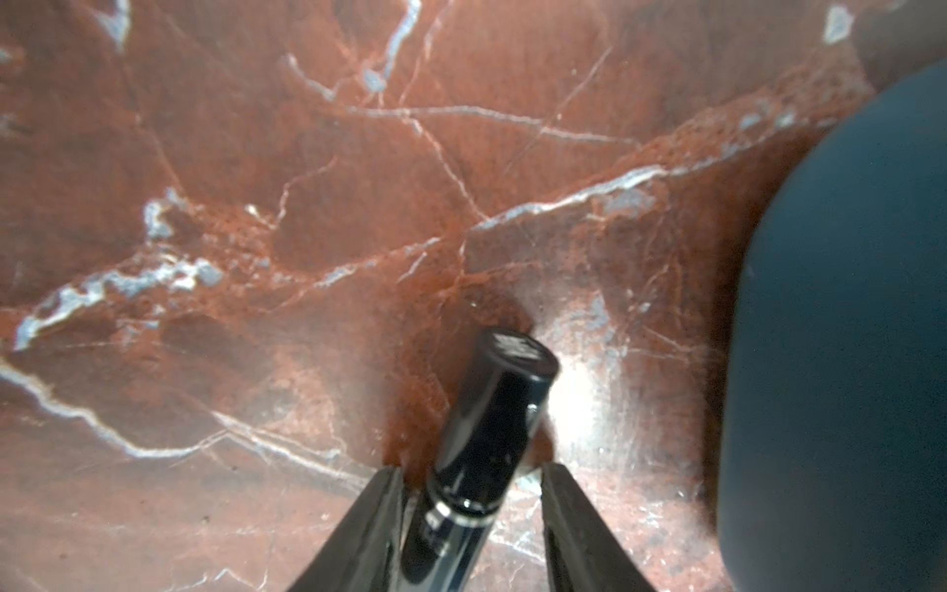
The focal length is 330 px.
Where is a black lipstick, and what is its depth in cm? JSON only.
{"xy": [455, 502], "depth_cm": 7.8}
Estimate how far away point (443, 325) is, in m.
0.083
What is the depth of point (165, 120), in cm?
6.8
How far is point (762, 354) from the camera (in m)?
0.069
